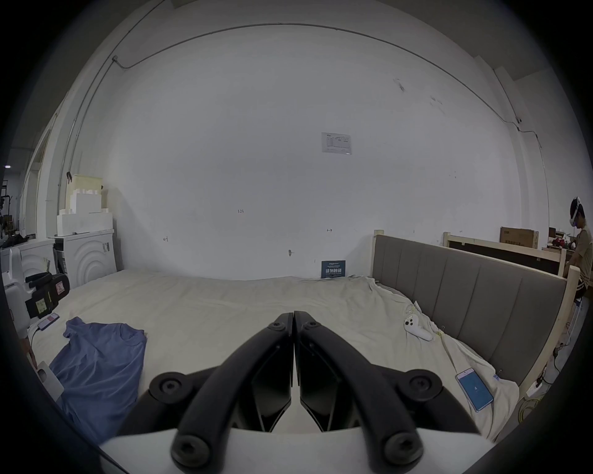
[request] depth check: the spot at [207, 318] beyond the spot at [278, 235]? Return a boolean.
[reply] False
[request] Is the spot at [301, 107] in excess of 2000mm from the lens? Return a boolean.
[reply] False
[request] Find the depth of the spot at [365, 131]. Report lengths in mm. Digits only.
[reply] 1133
